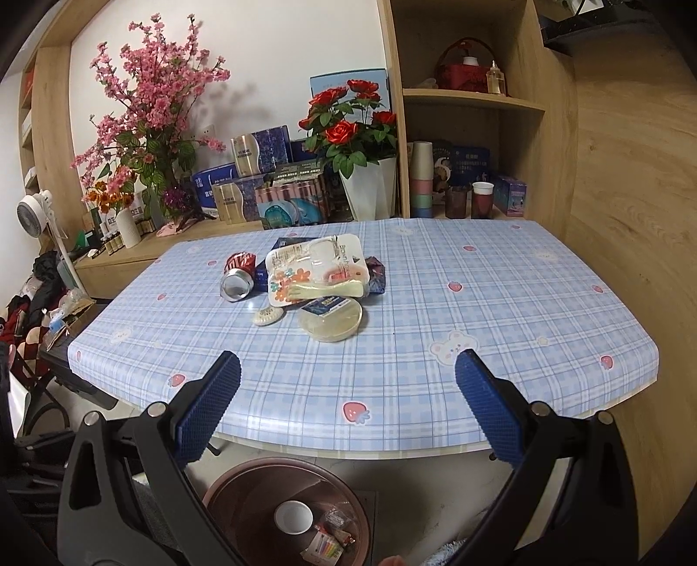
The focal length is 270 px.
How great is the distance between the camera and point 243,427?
258mm

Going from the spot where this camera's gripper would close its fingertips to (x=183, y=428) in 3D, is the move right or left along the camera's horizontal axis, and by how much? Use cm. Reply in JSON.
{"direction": "left", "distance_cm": 5.0}

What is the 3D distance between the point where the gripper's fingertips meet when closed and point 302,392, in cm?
19.3

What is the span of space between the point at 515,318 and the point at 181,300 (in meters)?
0.616

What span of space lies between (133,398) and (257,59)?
1.182 m

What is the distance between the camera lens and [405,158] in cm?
62.0

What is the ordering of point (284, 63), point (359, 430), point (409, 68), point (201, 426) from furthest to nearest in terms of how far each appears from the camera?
point (284, 63), point (409, 68), point (359, 430), point (201, 426)

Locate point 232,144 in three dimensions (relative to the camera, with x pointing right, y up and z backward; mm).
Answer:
(-420, 487, -817)

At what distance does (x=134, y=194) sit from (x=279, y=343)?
4.225ft

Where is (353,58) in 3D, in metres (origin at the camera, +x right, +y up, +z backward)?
(0.014, 0.822, -0.754)

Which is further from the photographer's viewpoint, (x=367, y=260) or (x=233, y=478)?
(x=367, y=260)

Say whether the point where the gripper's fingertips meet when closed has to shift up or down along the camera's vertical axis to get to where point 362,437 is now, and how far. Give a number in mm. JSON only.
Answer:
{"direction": "down", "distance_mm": 126}

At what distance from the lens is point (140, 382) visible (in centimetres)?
30.0

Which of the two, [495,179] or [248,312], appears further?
[495,179]

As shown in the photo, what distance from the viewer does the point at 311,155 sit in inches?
34.83

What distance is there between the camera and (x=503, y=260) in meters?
0.484

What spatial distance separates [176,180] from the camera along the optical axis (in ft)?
3.244

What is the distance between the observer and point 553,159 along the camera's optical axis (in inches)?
20.91

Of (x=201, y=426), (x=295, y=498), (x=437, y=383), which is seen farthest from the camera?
(x=295, y=498)

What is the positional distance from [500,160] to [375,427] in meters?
1.010

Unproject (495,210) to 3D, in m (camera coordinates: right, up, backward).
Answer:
(0.492, 0.229, -0.786)

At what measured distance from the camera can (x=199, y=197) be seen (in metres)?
1.031

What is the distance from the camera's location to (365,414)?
258mm

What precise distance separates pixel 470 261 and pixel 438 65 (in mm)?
723

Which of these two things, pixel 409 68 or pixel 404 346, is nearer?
pixel 404 346

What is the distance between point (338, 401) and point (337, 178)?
805 millimetres

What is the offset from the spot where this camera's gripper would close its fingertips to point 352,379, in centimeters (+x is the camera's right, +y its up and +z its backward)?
(0.2, -8.1, -17.1)
